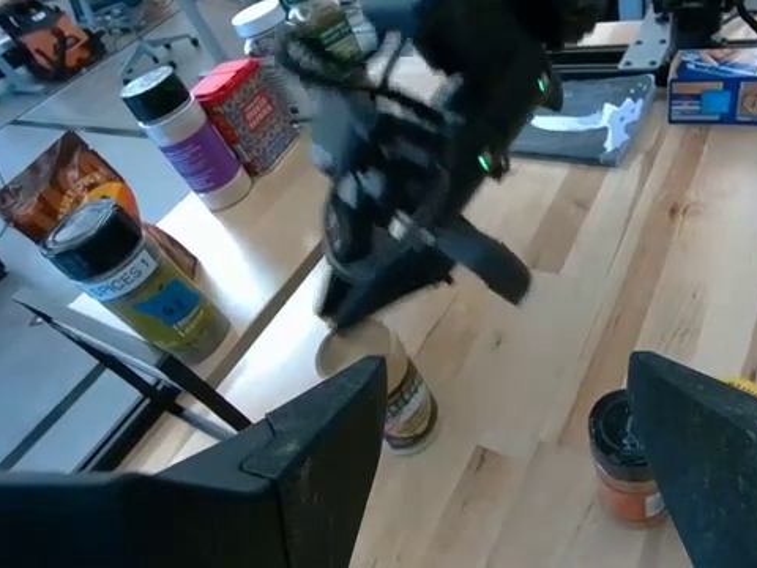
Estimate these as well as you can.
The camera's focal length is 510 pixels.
Q: From the jaws, how far left or right is the tan-lidded spice jar at (368,340)? (Unit: mm) Format: JSON Count right as positive.
A: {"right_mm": -68}
Q: Is the dark lid at (617,450) less than 380 mm away from the gripper tips or not? Format: JSON
A: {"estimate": true}
Q: how far left-right is the black lid at (92,242) relative to the hand
(Unit: mm) Format: JSON Positive means right.
A: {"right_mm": -194}
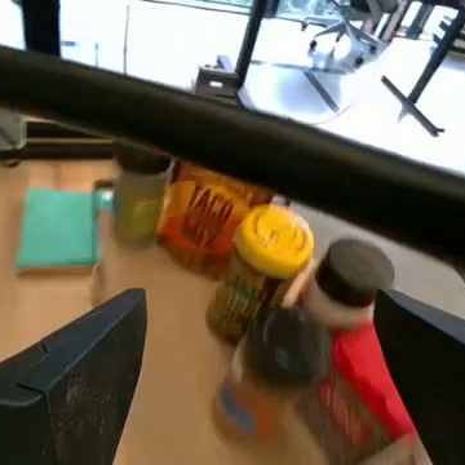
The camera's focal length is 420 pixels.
Q: From the jaws, how far left or right is the lid at (274,237)? (Unit: mm) Format: JSON Positive means right.
A: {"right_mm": 21}
